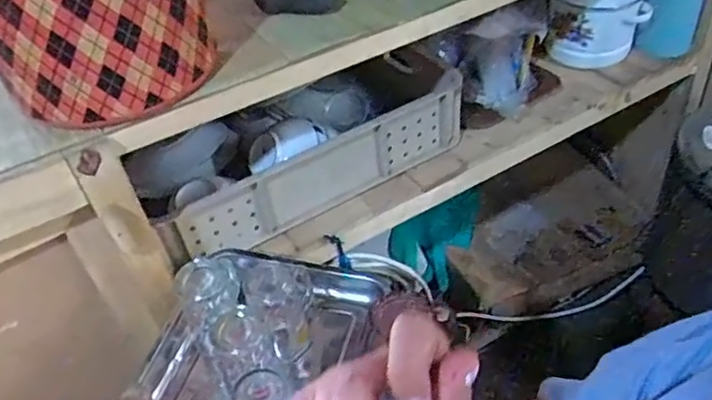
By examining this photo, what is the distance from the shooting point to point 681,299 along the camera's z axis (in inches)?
49.71

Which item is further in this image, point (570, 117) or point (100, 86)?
point (570, 117)

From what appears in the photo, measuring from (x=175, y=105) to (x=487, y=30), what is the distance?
0.704 meters

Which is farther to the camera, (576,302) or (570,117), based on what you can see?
(576,302)

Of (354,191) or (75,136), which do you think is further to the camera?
(354,191)

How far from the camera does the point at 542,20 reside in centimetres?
124.3

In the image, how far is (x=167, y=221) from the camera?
901mm

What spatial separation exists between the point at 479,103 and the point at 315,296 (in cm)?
56.9

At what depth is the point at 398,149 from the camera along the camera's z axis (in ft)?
3.634

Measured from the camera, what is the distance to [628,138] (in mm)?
1593

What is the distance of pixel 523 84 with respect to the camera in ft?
4.101

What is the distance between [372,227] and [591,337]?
771 mm

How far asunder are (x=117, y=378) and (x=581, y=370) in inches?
43.46

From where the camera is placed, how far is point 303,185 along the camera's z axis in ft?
3.440

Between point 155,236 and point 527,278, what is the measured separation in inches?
38.71

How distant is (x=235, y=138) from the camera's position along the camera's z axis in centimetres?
117.9

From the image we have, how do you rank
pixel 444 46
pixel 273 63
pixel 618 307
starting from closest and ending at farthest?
pixel 273 63
pixel 444 46
pixel 618 307

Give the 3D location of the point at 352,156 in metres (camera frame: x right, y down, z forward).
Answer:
(-0.007, -0.074, 1.068)

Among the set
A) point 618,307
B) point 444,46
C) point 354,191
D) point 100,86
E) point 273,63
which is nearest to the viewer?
point 100,86

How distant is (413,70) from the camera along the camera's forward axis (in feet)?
4.053

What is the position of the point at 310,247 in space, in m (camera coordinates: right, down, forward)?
(-0.076, 0.078, 1.030)

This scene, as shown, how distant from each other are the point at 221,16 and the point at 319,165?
28.1 centimetres

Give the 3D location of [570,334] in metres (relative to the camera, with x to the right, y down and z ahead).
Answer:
(0.526, 0.330, 1.527)
